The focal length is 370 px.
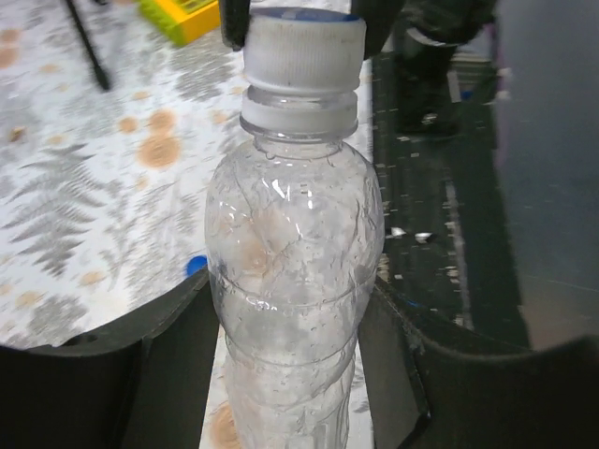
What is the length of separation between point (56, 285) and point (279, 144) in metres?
0.344

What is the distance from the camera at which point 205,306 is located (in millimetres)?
117

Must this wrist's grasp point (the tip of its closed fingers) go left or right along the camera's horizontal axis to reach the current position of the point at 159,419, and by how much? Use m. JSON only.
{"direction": "left", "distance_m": 0.028}

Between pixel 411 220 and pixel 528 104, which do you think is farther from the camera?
pixel 528 104

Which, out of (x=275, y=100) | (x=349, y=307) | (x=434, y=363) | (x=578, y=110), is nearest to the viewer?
(x=434, y=363)

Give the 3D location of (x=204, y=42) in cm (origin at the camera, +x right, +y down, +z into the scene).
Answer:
(-11.5, -24.4, 47.8)

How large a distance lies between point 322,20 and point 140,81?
441mm

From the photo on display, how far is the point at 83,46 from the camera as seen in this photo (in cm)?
40.6

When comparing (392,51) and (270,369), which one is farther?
(392,51)

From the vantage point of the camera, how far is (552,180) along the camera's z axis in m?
0.402

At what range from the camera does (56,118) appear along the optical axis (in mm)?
425

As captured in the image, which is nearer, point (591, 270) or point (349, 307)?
point (349, 307)

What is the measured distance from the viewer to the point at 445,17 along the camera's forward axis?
34.9 centimetres

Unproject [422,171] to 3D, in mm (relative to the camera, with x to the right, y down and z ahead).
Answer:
(144, -62, 404)

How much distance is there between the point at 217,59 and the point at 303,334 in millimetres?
445

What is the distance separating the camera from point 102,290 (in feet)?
1.125

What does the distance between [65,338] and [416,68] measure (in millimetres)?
465

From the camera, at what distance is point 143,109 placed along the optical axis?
1.416ft

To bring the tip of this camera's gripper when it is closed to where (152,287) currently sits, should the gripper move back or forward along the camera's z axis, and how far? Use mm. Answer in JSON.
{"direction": "forward", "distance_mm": 195}

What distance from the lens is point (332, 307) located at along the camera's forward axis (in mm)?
105

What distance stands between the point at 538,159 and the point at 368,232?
41.3 centimetres

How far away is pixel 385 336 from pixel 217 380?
0.840 feet

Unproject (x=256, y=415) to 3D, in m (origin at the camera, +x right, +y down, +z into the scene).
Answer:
(-0.013, 0.072, 0.139)

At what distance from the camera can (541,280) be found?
1.162 feet

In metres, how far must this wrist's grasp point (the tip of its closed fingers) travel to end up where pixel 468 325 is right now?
0.257

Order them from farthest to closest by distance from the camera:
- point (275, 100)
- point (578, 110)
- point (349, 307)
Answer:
point (578, 110) > point (349, 307) > point (275, 100)

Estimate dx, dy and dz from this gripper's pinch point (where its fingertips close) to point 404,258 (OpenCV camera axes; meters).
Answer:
(0.114, 0.013, 0.216)
